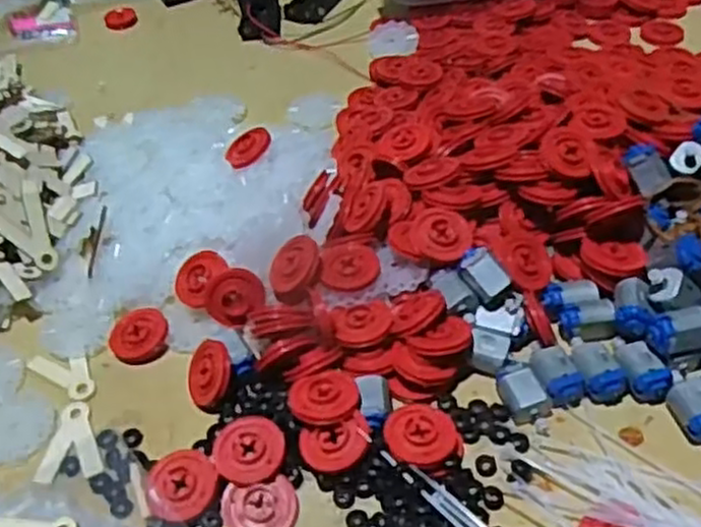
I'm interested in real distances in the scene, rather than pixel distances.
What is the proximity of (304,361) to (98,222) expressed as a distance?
161 millimetres

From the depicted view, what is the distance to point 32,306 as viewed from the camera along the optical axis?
43.9cm

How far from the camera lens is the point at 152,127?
1.767ft

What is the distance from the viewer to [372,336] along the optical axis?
39.2cm

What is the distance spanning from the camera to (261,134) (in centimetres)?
49.3

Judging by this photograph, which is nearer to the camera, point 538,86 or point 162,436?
point 162,436

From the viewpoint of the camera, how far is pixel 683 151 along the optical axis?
0.411 m

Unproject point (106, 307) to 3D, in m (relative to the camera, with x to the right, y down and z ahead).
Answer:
(-0.136, 0.025, 0.428)

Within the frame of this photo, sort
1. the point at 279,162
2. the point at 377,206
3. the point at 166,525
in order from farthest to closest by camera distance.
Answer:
the point at 279,162
the point at 377,206
the point at 166,525

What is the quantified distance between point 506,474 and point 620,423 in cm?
6.4

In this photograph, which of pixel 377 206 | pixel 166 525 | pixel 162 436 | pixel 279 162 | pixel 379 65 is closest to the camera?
pixel 166 525

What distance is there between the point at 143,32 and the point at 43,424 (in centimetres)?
39.6

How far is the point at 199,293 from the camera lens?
0.419 metres

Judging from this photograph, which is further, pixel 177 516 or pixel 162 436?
pixel 162 436

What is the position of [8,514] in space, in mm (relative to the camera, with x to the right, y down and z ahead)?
(-156, 114, 350)

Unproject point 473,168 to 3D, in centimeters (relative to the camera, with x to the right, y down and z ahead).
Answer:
(6.9, -5.3, 43.5)

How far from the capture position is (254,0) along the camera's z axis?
0.631 m

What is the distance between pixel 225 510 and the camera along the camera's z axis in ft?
1.125

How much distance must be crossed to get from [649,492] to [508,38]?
379mm

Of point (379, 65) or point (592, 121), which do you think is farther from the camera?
point (379, 65)

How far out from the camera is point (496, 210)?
43.4 cm

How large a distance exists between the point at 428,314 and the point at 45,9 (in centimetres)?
47.5

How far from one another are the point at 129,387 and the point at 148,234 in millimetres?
92
